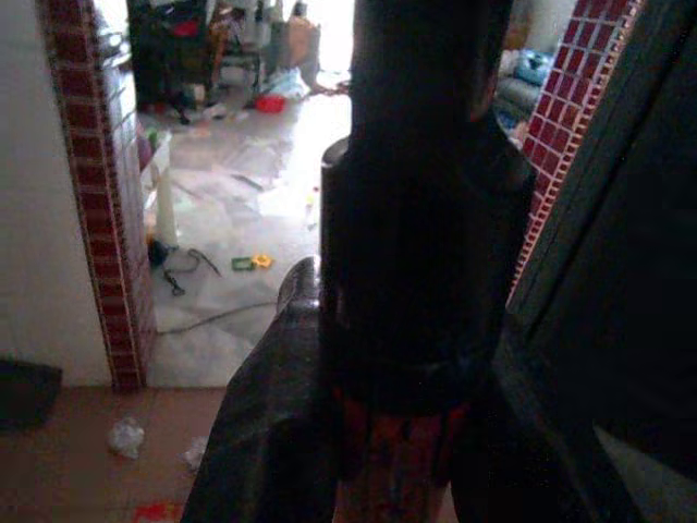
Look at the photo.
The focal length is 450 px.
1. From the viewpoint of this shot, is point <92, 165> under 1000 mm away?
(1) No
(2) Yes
2
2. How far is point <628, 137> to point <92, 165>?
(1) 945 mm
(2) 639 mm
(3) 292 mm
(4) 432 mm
1
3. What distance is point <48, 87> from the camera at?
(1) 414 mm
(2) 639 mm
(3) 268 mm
2
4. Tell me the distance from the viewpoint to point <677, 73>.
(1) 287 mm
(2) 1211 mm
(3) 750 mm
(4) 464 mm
3
